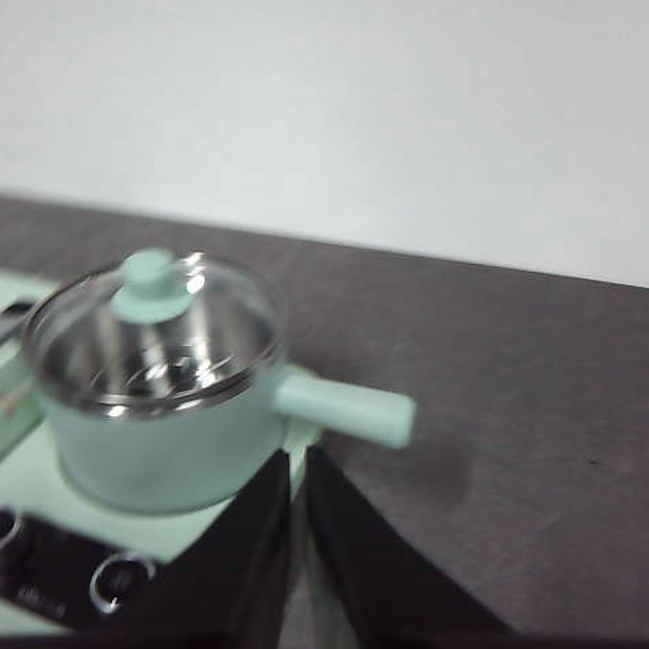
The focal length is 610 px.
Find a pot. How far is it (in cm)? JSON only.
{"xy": [185, 406], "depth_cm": 32.0}
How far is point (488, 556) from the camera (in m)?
0.403
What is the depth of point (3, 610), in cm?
31.5
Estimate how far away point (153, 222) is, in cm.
82.6
